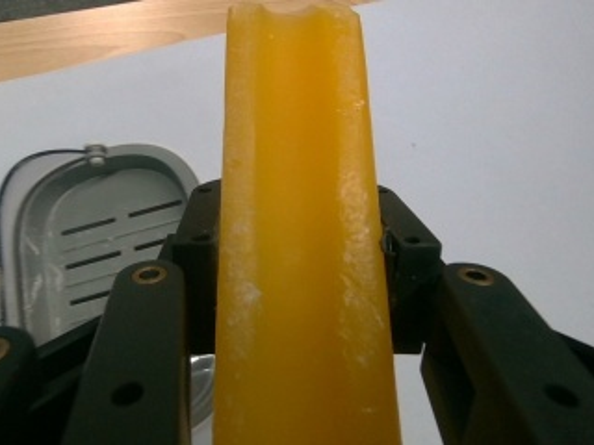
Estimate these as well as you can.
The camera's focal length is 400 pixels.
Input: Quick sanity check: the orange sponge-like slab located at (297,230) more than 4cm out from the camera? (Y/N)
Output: Y
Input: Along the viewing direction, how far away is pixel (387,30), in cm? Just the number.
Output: 33.3
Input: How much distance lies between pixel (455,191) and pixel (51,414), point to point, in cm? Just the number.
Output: 27.8
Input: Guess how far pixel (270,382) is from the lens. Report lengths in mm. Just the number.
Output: 70
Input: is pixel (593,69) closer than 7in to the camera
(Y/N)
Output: N
